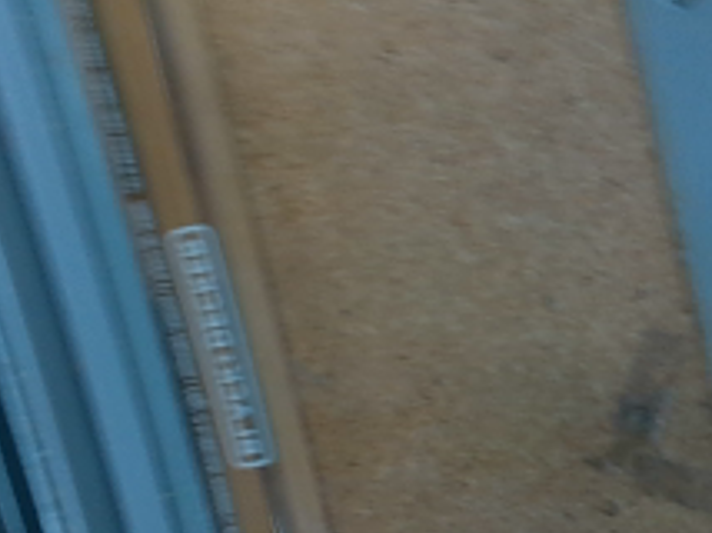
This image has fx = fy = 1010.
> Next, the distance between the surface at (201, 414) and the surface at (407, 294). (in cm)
7.0
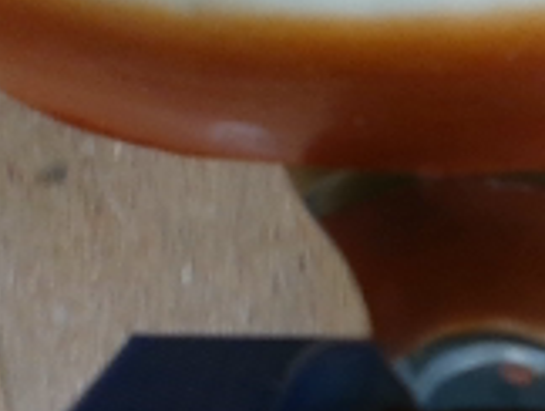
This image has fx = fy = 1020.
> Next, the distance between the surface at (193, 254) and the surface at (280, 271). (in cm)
2.1
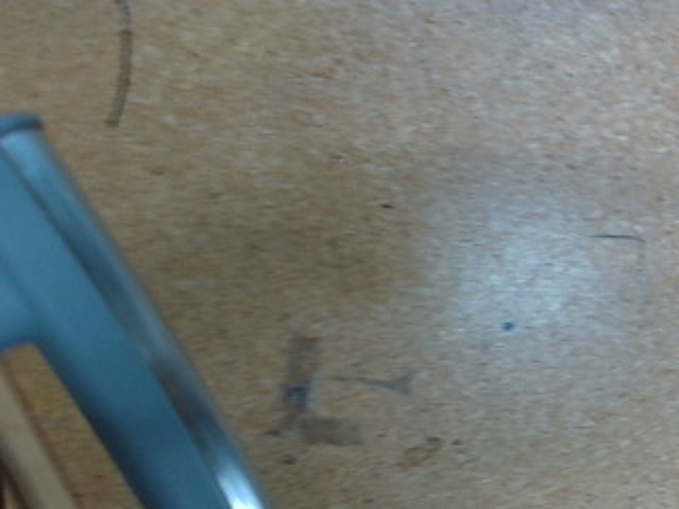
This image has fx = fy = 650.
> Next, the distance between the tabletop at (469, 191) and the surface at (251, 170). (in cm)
7.4
